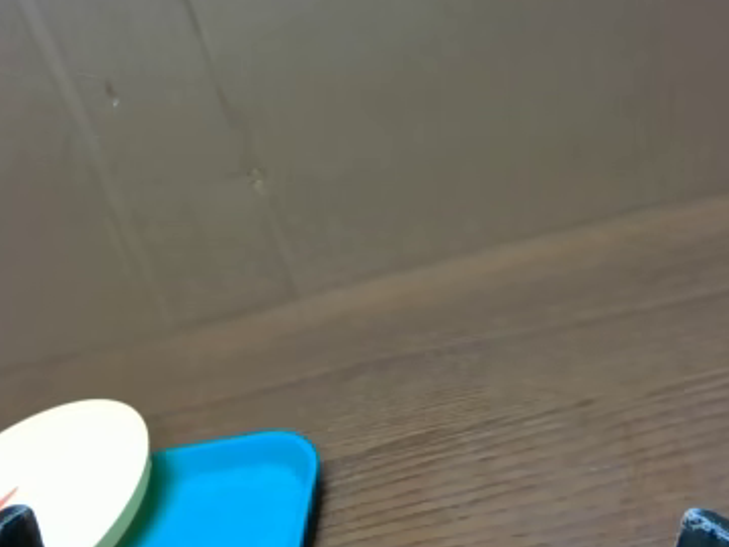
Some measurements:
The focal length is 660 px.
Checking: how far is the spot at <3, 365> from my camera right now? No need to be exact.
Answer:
719mm
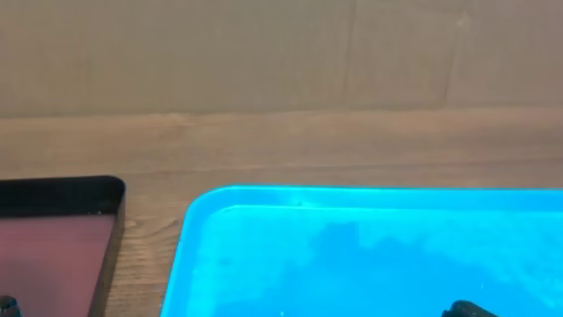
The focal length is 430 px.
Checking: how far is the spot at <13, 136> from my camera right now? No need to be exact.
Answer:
523mm
